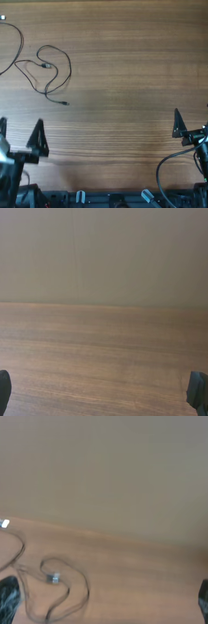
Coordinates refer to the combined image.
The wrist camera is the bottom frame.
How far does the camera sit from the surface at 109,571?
approx. 55.7 cm

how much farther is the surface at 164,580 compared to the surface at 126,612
approx. 14.1 cm

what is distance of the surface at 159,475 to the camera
approx. 68.0 cm

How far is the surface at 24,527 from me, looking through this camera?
approx. 63.5 cm

